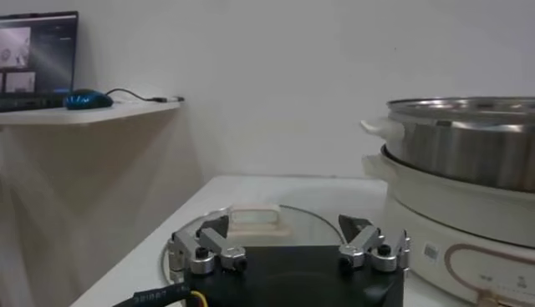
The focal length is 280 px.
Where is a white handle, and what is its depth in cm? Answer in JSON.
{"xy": [381, 127], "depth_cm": 34.8}
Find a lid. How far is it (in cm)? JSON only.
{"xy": [498, 114], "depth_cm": 24.7}
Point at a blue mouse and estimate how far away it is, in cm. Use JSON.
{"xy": [84, 99], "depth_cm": 51.1}
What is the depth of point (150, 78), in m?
0.760
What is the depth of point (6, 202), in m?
0.924
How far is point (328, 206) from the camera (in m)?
0.580
